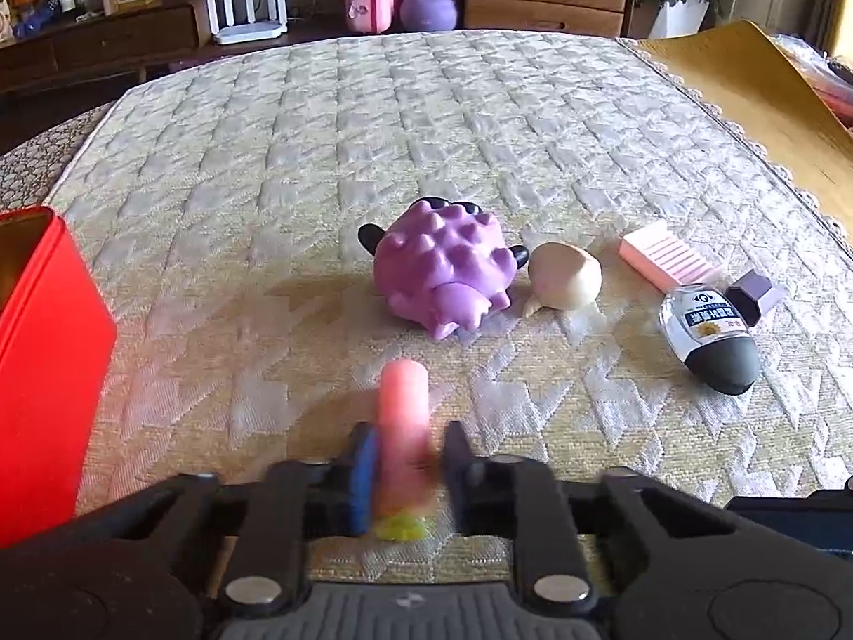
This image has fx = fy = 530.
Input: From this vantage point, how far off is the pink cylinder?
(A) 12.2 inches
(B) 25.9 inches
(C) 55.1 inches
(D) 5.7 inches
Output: (D)
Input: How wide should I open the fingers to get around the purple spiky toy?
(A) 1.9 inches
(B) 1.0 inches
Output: (A)
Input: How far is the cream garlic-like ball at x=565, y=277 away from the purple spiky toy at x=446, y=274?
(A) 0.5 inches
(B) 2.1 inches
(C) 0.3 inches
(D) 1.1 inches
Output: (B)
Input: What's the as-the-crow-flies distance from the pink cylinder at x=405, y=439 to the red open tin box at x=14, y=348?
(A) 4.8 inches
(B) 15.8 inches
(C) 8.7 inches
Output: (A)
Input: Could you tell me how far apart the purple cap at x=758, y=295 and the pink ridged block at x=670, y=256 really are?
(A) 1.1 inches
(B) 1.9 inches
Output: (B)
